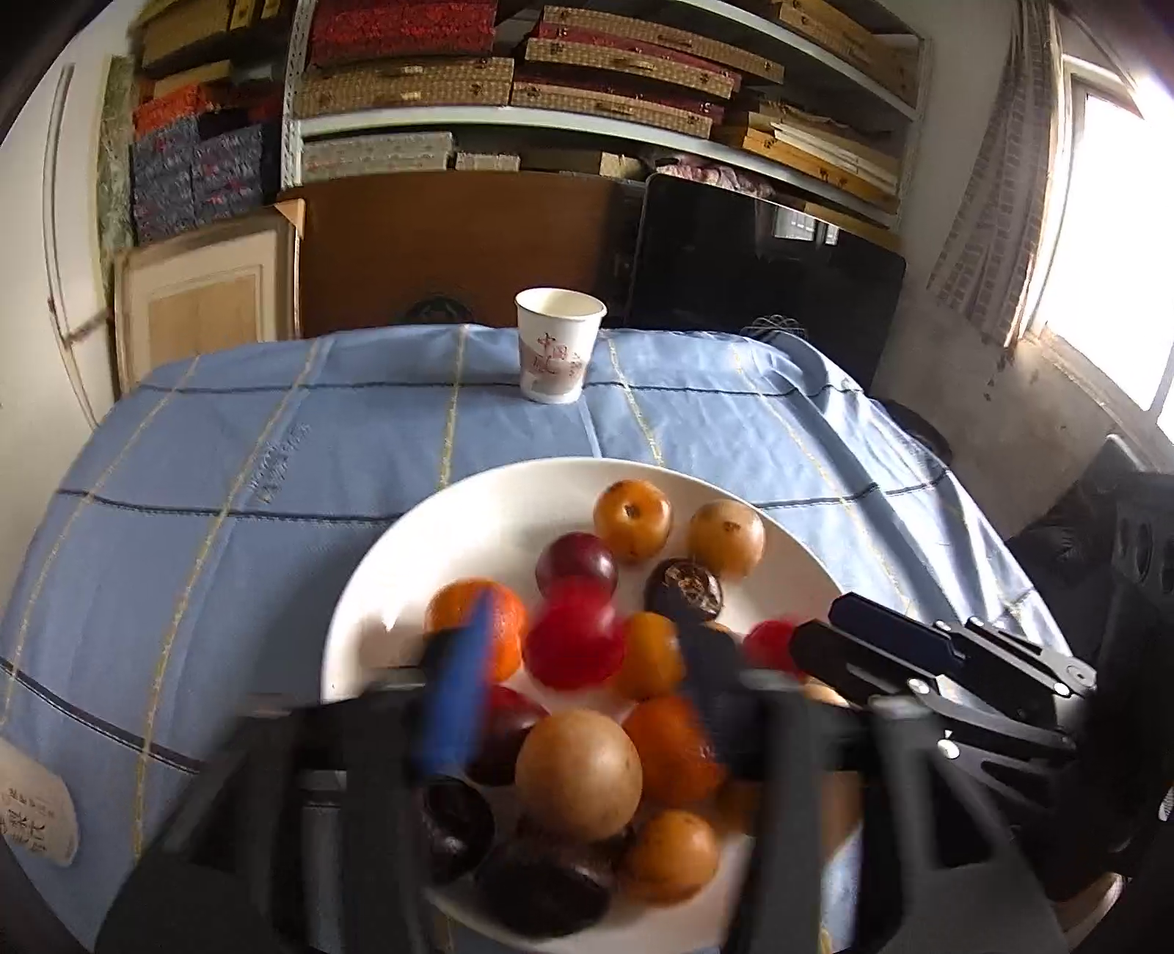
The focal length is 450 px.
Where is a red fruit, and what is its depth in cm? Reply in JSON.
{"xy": [577, 555], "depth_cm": 20.5}
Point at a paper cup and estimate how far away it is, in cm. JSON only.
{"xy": [556, 319], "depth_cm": 32.2}
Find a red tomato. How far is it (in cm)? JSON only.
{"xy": [768, 643], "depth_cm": 19.3}
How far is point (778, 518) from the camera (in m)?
0.31
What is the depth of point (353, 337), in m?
0.42
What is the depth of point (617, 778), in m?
0.11
